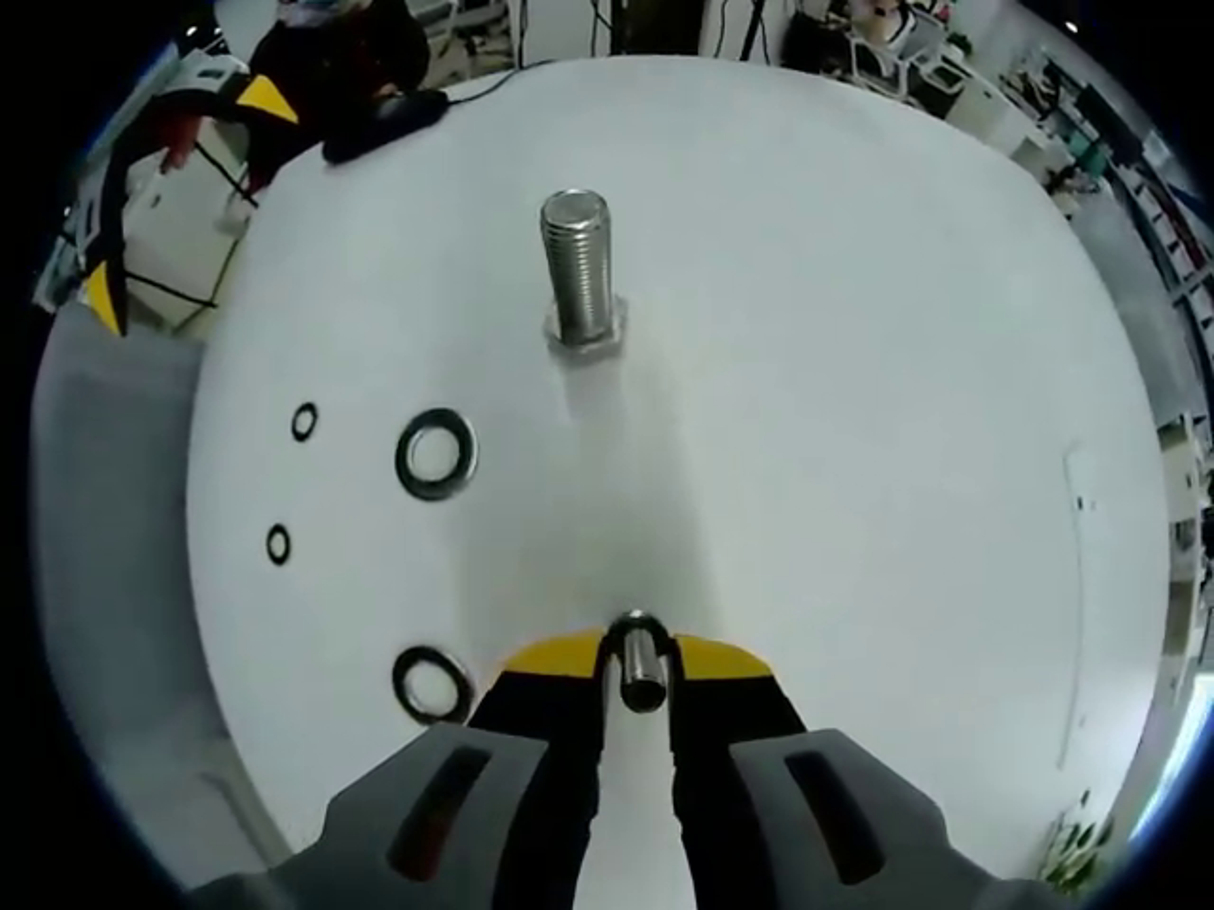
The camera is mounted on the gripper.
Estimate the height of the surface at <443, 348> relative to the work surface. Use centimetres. 0.0 centimetres
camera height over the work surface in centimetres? 13.7 centimetres
